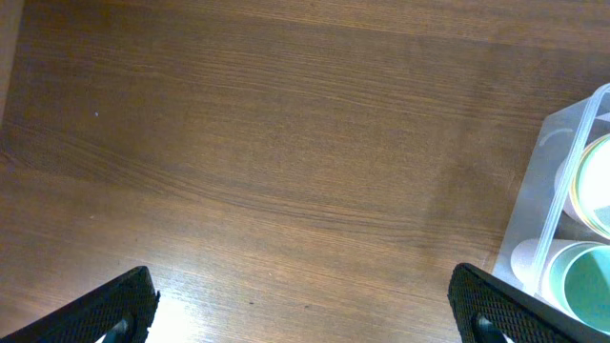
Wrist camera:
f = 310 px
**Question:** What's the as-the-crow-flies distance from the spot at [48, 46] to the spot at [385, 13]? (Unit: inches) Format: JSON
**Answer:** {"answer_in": 20.8}

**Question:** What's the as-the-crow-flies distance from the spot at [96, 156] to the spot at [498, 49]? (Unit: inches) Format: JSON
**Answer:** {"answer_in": 23.2}

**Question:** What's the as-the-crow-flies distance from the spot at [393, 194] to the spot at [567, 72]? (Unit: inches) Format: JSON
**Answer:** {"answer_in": 10.2}

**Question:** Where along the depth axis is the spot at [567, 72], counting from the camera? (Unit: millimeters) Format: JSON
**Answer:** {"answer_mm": 377}

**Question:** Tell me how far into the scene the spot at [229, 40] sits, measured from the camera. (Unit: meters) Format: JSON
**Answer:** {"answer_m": 0.447}

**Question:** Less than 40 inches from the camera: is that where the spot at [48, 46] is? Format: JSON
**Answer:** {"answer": true}

